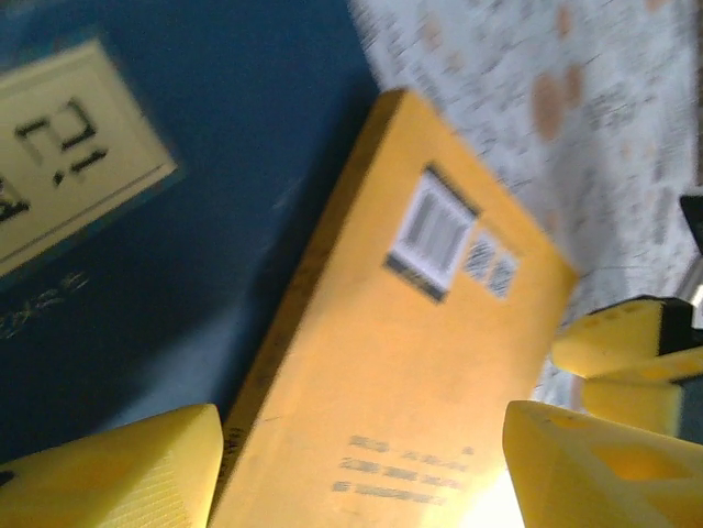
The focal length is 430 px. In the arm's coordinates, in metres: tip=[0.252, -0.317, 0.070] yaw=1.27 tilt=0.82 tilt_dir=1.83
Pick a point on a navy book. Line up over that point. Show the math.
Navy book: pixel (220, 253)
Spot straight below the gripper: (289, 388)
Error right in the image ≈ -0.013 m
Error up in the image ≈ 0.037 m
Image right, in the arm's axes = (cos(yaw), sin(yaw)) = (cos(1.27), sin(1.27)) = (0.296, 0.955)
Image up, in the arm's axes = (-sin(yaw), cos(yaw)) = (-0.955, 0.296)
Move = error right × image right + error up × image up = -0.013 × (0.296, 0.955) + 0.037 × (-0.955, 0.296) = (-0.039, -0.001) m
Target = tip + move = (0.252, -0.317) + (-0.039, -0.001) = (0.213, -0.318) m
Distance to move = √((-0.039)² + (-0.001)²) = 0.039 m
Lined up before the move (within 0.02 m)? 0.039 ≥ 0.02, so no
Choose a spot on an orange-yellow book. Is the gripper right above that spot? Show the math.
Orange-yellow book: pixel (406, 363)
Spot straight below the gripper: (289, 388)
Error right in the image ≈ 0.047 m
Error up in the image ≈ -0.002 m
Image right, in the arm's axes = (cos(yaw), sin(yaw)) = (cos(1.27), sin(1.27)) = (0.296, 0.955)
Image up, in the arm's axes = (-sin(yaw), cos(yaw)) = (-0.955, 0.296)
Move = error right × image right + error up × image up = 0.047 × (0.296, 0.955) + (-0.002) × (-0.955, 0.296) = (0.016, 0.044) m
Target = tip + move = (0.252, -0.317) + (0.016, 0.044) = (0.268, -0.273) m
Distance to move = √(0.016² + 0.044²) = 0.047 m
Lined up (within 0.02 m)? 0.047 ≥ 0.02, so no
